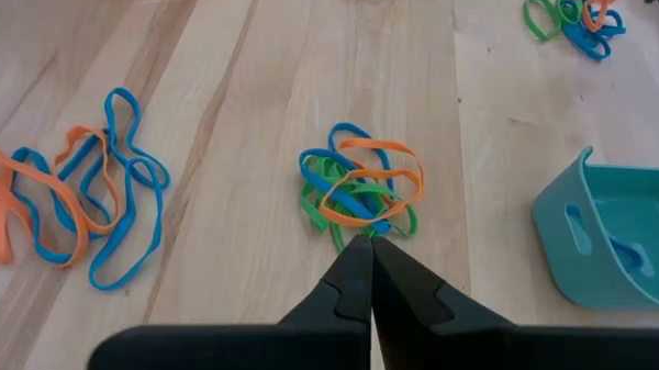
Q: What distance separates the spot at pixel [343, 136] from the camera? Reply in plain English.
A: The spot at pixel [343, 136] has a depth from the camera of 10.4 inches.
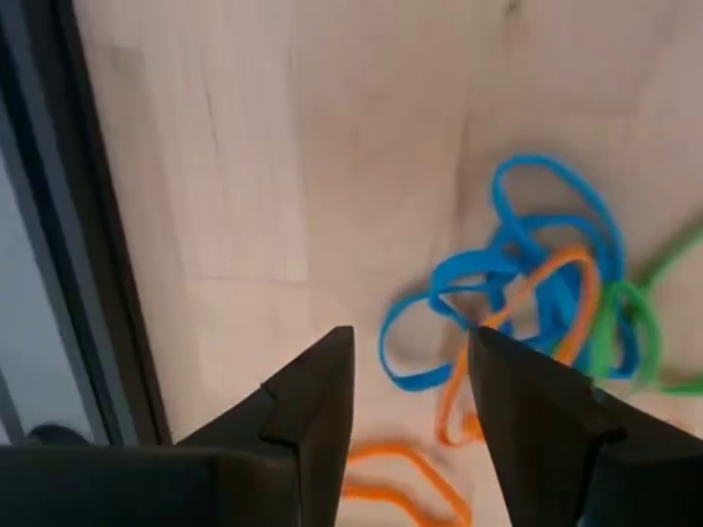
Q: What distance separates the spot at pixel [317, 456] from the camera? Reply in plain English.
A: The spot at pixel [317, 456] has a depth from the camera of 2.6 inches.
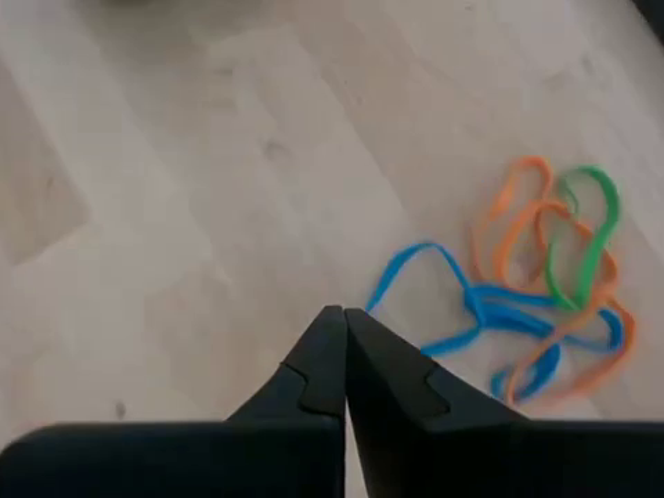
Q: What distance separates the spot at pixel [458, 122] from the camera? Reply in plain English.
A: The spot at pixel [458, 122] has a depth from the camera of 9.3 inches.
